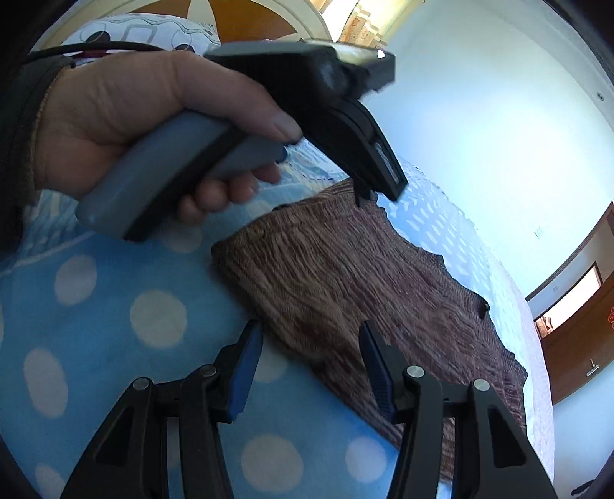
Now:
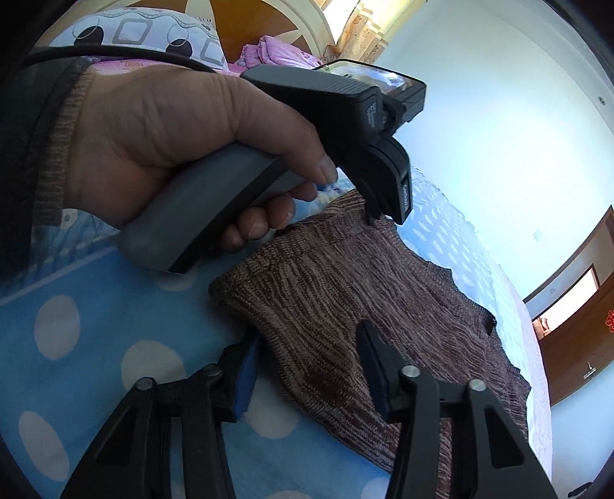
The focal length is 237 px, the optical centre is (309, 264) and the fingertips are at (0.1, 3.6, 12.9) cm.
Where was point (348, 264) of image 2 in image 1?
[336, 239]
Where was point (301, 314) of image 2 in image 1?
[290, 277]
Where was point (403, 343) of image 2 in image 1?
[388, 311]
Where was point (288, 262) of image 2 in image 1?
[279, 232]
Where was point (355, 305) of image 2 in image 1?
[341, 272]
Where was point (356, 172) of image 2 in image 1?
[328, 143]
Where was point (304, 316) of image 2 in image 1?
[294, 278]
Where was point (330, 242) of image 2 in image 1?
[320, 220]
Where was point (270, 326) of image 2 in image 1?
[259, 287]
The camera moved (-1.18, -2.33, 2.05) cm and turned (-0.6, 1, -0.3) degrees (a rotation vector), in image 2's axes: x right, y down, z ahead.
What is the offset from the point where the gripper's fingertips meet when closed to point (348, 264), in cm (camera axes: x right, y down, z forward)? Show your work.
Same point in image 1: (336, 239)
Lens distortion: small
Corrected for the turn = (336, 239) rotated by (0.6, -1, 0.3) degrees = (332, 237)
Shift in y = 237 - 264 = -27 px
Pixels from centre = 237 - 264 = -27 px
Depth = (focal length × move down - pixels from centre × move ahead) / shift = (237 × (-2.33) - (-27) × 2.05) / (-27) = (-552.21 - (-55.35)) / (-27) = -496.86 / (-27) = 18.4 cm
Right of the camera = (x - centre x) × depth / focal length = (348 - 309) × 18.4 / 237 = 3.0 cm
Down from the camera = (y - centre y) × depth / focal length = (264 - 264) × 18.4 / 237 = 0.0 cm
Offset = (right, down, depth) - fingertips = (3.0, 0.0, 18.4) - (0.1, 3.6, 12.9) = (2.9, -3.6, 5.5) cm
Is that point where the fingertips would close? no
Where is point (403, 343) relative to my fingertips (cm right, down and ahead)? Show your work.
Same point in image 1: (388, 311)
Lens distortion: too large to triangulate
Depth by eye ≈ 16.1 cm
Right of the camera ≈ 7.1 cm
Down from the camera ≈ 6.0 cm
Offset = (right, down, depth) - fingertips = (7.1, 6.0, 16.1) - (0.1, 3.6, 12.9) = (7.0, 2.4, 3.2) cm
Is that point where the fingertips would close? no
